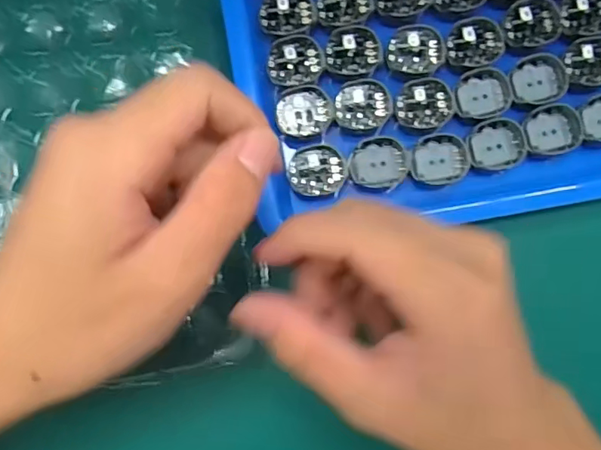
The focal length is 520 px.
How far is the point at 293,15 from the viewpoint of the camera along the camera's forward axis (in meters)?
0.264

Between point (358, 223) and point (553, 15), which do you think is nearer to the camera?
point (358, 223)

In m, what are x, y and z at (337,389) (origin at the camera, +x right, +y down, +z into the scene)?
(0.012, 0.052, 0.164)

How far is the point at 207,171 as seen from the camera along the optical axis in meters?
0.147

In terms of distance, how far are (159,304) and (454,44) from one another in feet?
0.662

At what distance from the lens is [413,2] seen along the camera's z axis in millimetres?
266

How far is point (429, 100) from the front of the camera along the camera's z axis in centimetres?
25.9

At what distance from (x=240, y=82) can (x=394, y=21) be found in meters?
0.086

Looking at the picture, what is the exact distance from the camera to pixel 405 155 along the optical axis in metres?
0.258

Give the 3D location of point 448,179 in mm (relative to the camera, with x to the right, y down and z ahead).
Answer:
(73, -23, 258)

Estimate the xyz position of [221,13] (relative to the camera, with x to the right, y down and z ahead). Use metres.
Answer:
(-0.038, -0.101, 0.248)

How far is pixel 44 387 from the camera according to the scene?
147 mm

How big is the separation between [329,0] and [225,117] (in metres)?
0.140

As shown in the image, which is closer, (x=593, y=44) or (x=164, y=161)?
(x=164, y=161)

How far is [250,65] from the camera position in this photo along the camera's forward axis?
25.3cm

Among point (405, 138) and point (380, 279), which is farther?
point (405, 138)

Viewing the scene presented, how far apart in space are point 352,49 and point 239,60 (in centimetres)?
5.8

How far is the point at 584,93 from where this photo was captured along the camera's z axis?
0.264 meters

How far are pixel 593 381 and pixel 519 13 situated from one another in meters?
0.643

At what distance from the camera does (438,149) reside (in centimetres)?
25.9
